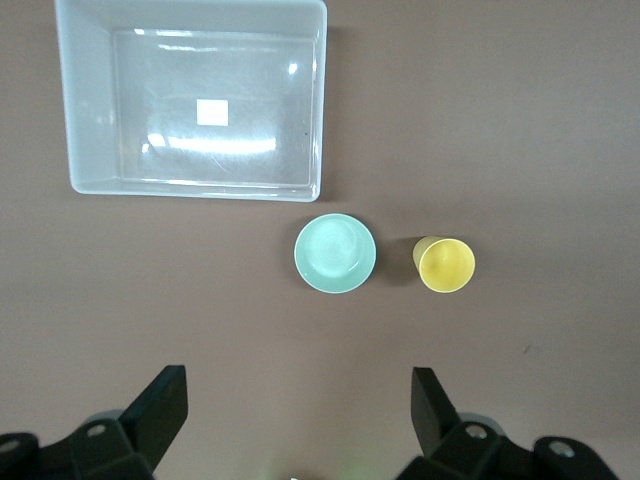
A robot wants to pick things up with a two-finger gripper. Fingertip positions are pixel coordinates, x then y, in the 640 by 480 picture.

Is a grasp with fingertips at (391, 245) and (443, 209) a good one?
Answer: No

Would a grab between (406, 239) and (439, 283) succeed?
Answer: No

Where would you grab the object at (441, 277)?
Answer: [[418, 281], [455, 234]]

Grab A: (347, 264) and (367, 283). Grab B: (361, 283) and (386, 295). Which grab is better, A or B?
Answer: A

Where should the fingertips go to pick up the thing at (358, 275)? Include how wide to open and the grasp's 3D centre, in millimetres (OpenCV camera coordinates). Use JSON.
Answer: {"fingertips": [[335, 269], [337, 297]], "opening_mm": 46, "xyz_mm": [21, 62, 614]}

